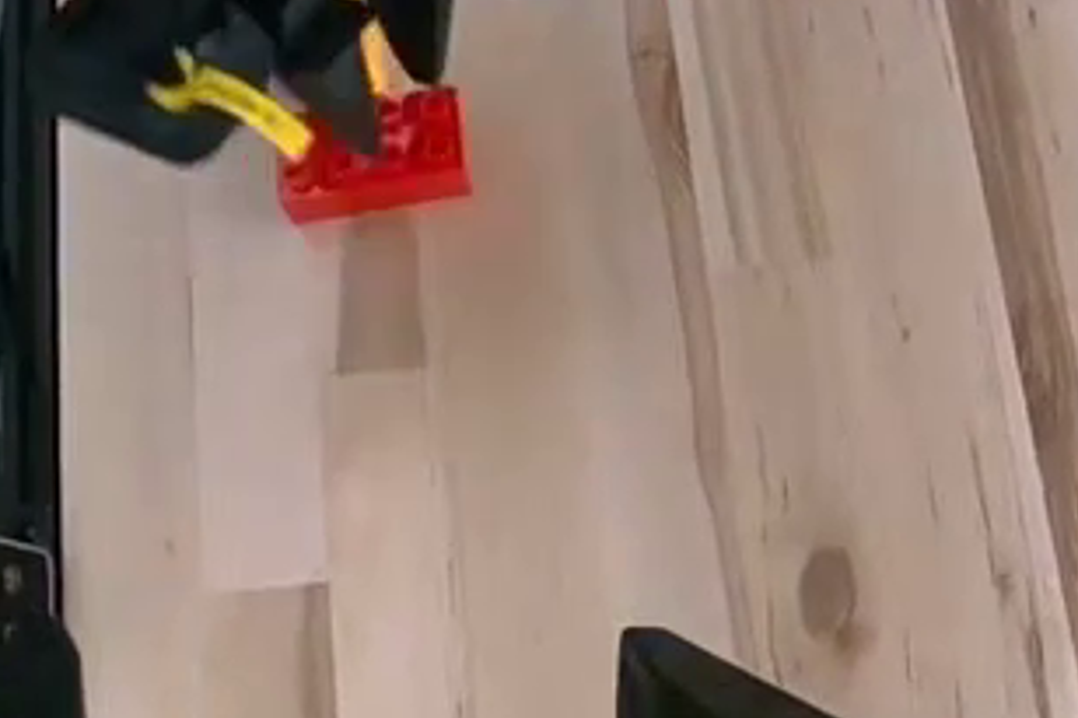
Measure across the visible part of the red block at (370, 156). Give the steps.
True span ~ 6.3 cm
Endpoints: (280, 173), (462, 139)
Span in the image = sqrt((462 - 280)**2 + (173 - 139)**2) = 185 px
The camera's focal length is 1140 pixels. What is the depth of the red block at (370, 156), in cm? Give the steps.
Distance from the camera = focal length * true span / span in the image = 1140 * 6.3 / 185 = 38.8 cm
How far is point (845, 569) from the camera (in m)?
0.345
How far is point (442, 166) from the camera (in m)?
0.377
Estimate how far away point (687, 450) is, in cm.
36.1
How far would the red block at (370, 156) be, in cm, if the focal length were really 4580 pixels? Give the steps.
Distance from the camera = focal length * true span / span in the image = 4580 * 6.3 / 185 = 156.0 cm
